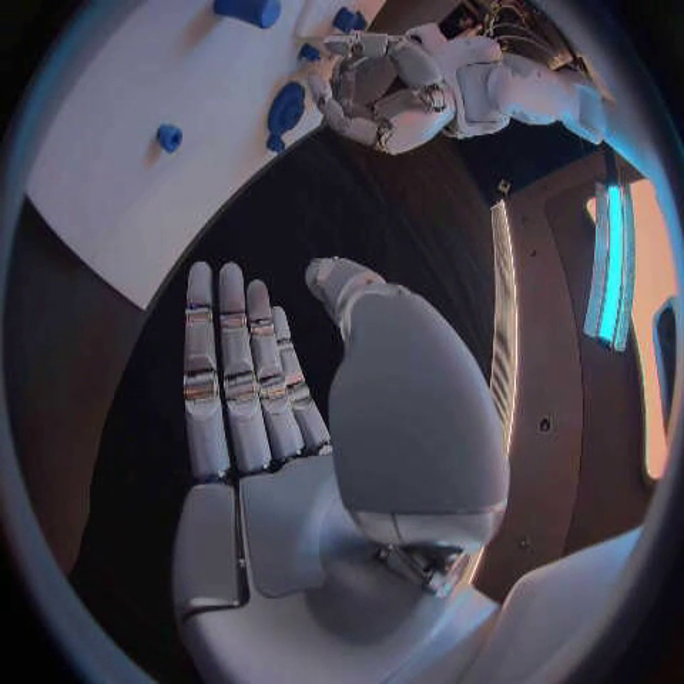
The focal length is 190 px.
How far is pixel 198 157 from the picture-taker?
0.111 metres

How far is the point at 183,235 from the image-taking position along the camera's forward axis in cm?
15.5

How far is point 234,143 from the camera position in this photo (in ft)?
0.462

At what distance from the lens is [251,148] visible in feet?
0.567

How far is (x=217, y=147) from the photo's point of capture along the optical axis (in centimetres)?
12.4

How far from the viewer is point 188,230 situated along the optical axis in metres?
0.159
